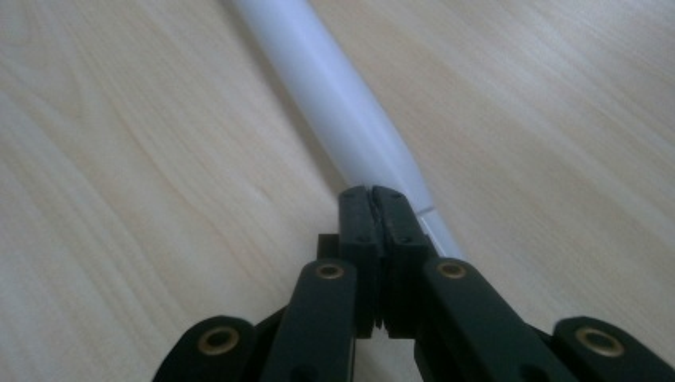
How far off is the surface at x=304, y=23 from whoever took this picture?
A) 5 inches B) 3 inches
A)
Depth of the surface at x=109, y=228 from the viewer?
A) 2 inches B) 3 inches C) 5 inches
C)
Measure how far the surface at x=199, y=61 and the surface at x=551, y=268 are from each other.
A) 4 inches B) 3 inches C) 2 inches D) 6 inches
D)
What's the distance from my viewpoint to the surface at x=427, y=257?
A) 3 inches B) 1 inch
A)
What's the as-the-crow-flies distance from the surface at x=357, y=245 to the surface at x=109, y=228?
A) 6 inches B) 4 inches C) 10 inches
B)
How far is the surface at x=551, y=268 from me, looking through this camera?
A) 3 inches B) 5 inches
B)
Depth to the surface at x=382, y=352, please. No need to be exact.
4 inches
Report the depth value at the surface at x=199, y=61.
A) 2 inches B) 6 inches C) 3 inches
B)
